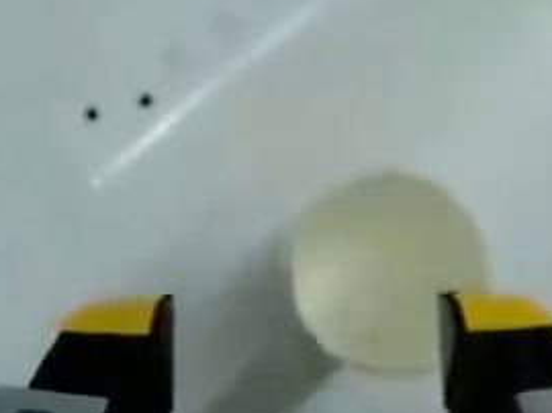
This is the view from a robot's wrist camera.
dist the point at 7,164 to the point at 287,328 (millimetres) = 181
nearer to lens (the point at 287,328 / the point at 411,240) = point at 411,240
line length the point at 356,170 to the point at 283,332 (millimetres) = 99
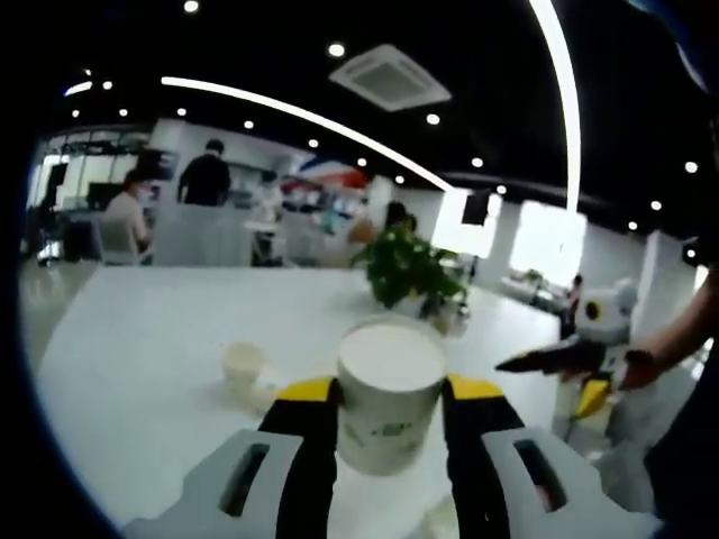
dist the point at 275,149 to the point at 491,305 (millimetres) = 4954
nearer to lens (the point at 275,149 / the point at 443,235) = point at 275,149
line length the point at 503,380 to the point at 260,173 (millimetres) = 5086
